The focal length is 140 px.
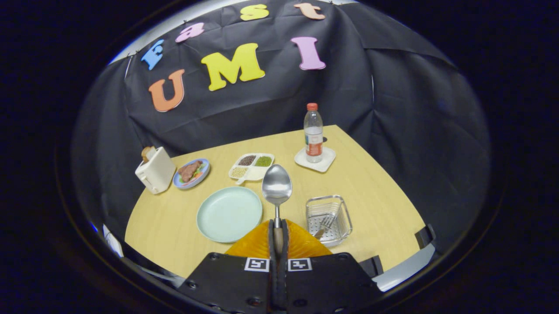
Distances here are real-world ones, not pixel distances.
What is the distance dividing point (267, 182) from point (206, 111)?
0.832 m

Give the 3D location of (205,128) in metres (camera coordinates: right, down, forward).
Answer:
(-0.510, -0.244, 0.797)

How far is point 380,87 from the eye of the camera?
0.618 m

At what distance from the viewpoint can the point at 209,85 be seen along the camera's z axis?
25.46 inches

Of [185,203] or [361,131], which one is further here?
[361,131]

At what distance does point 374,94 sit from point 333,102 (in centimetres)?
32.5

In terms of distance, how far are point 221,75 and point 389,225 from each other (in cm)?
107.9

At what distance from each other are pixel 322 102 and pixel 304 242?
3.011ft

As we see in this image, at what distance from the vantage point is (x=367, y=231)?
246 mm

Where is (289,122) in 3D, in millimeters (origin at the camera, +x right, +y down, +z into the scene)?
(41, -287, 882)

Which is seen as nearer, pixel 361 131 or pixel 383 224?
pixel 383 224

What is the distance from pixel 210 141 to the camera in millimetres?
853

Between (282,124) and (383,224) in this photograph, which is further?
(282,124)

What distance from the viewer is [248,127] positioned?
85.7cm

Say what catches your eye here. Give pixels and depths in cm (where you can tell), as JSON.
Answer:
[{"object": "wooden table", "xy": [375, 192], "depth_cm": 34.0}, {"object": "pale green plate", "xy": [229, 213], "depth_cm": 35.5}, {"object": "wire cutlery holder", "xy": [328, 217]}, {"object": "spoon", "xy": [277, 188], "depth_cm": 16.1}, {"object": "white toaster", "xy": [155, 170]}, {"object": "water bottle", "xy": [313, 134]}]

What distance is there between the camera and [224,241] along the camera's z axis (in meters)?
0.261

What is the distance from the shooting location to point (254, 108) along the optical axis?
795mm

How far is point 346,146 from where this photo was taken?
0.571 metres
